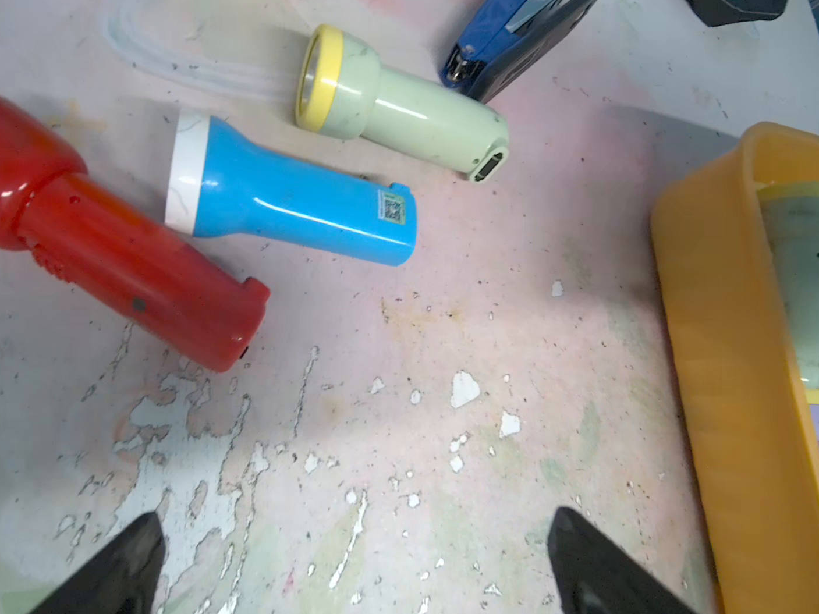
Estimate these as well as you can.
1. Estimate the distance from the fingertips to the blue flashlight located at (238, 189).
Something like 12.0 centimetres.
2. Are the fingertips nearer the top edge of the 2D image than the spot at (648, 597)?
Yes.
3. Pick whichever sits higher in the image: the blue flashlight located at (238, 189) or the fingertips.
In the image, the blue flashlight located at (238, 189) appears higher than the fingertips.
